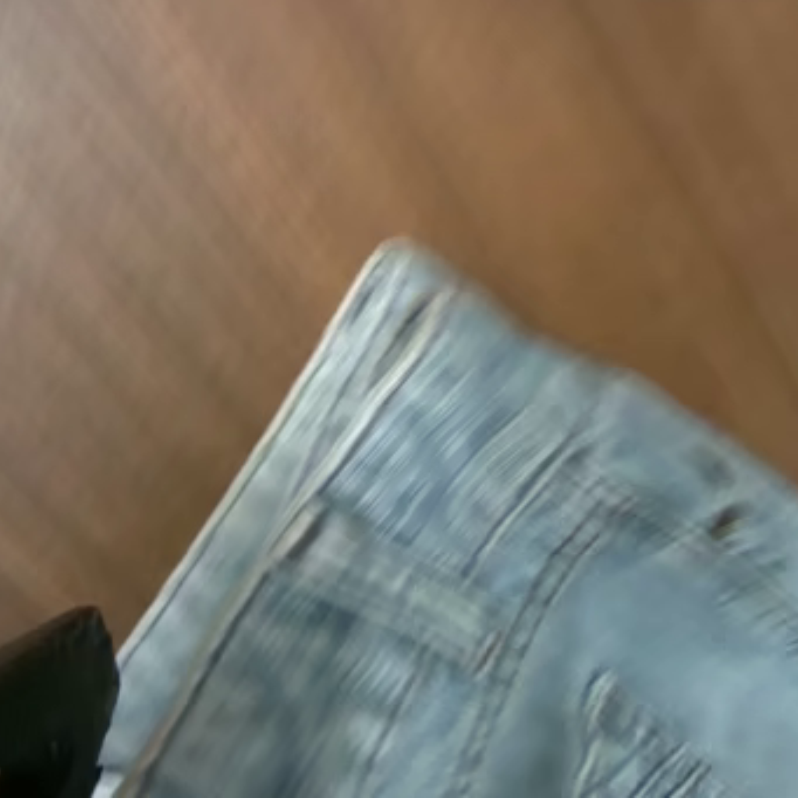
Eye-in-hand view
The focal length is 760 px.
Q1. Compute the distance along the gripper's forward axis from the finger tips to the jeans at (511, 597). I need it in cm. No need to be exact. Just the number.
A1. 10

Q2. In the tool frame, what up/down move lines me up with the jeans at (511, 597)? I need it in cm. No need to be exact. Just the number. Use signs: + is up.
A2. -8

